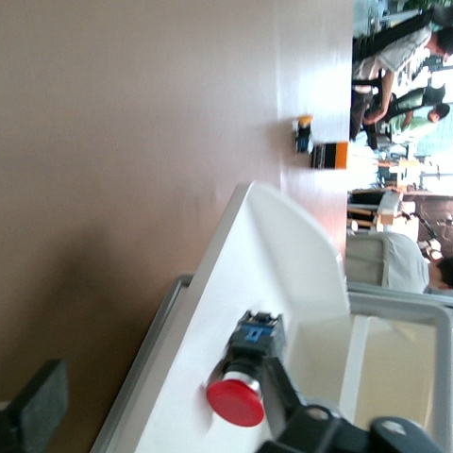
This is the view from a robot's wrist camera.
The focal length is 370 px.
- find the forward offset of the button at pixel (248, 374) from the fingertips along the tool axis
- The button at pixel (248, 374): 7 centimetres.
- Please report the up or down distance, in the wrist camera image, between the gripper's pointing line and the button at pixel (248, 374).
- 4 centimetres down.
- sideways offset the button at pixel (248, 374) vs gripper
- Something like 5 centimetres right.
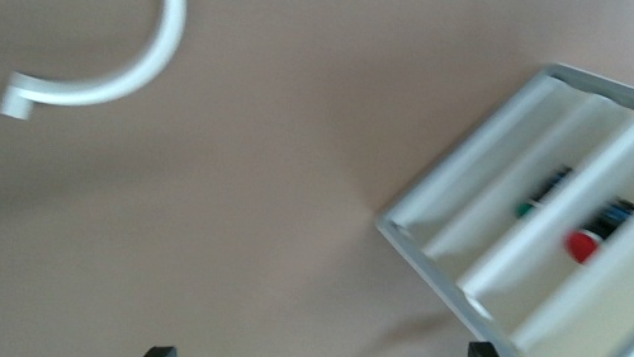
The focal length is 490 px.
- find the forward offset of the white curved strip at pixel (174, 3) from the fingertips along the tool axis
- The white curved strip at pixel (174, 3): 22 centimetres.
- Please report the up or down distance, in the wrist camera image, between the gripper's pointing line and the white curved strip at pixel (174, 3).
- 17 centimetres up.
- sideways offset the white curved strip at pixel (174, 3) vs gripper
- Something like 13 centimetres left.
